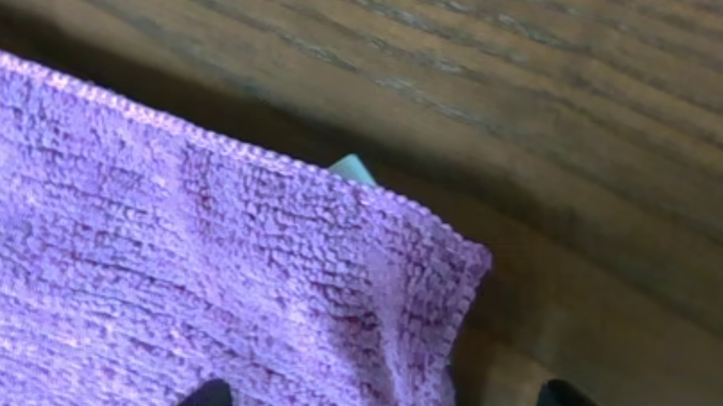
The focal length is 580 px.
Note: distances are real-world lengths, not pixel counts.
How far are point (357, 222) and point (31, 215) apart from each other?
8.0 cm

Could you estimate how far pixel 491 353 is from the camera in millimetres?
128

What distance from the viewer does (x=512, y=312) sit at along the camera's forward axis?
12.7 cm

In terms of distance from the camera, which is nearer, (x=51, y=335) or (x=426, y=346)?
(x=426, y=346)

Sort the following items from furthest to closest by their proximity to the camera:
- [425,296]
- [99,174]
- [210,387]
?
[99,174]
[425,296]
[210,387]

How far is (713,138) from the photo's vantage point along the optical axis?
0.395 ft

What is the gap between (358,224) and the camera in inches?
4.48

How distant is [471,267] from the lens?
4.42 inches

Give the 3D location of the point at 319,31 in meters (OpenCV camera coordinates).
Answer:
(-0.010, -0.041, 0.141)

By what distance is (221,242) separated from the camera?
0.401 ft

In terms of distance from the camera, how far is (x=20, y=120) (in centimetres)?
13.8

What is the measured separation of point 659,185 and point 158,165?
0.354ft

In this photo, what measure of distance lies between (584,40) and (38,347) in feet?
0.476

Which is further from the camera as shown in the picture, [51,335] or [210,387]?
[51,335]

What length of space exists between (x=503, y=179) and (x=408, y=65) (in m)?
0.035

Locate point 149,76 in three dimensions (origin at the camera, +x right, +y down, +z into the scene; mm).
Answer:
(-54, -33, 151)

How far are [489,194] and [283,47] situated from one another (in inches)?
2.41

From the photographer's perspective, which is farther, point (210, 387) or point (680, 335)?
point (680, 335)

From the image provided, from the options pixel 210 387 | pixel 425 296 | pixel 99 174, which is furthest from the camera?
pixel 99 174

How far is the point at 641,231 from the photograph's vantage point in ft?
0.402

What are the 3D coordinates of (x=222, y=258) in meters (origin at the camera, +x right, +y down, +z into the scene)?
(-0.029, 0.012, 0.123)

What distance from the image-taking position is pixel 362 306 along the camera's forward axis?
0.115 meters

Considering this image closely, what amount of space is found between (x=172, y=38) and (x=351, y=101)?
1.98 inches
